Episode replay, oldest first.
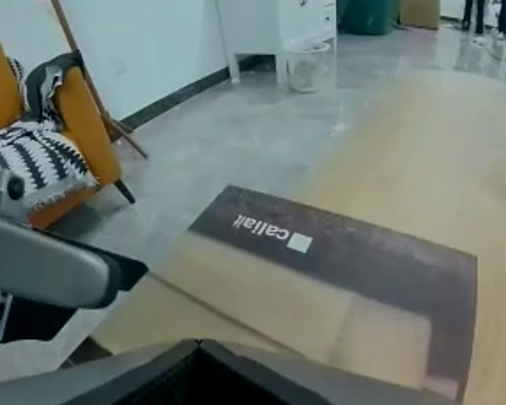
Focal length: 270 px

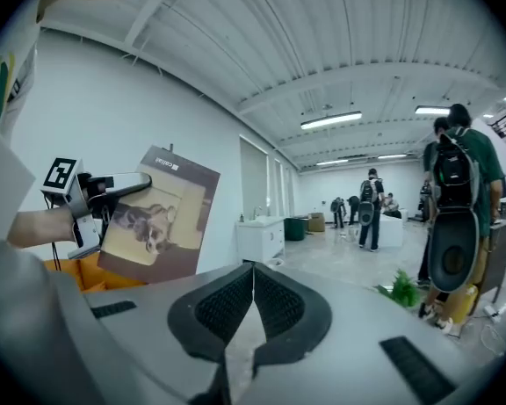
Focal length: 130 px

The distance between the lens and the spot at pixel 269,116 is 8.1 feet.
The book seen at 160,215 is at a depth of 0.6 feet.
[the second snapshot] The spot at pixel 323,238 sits 11.6 feet from the camera.
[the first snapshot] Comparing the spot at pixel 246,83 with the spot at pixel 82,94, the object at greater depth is the spot at pixel 246,83.
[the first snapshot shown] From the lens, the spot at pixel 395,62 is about 6.5 feet away.
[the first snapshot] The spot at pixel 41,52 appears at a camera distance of 3.0 feet.
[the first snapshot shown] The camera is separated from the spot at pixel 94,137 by 2.2 feet.
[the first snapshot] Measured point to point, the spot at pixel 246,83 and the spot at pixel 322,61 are 1.8 feet apart.
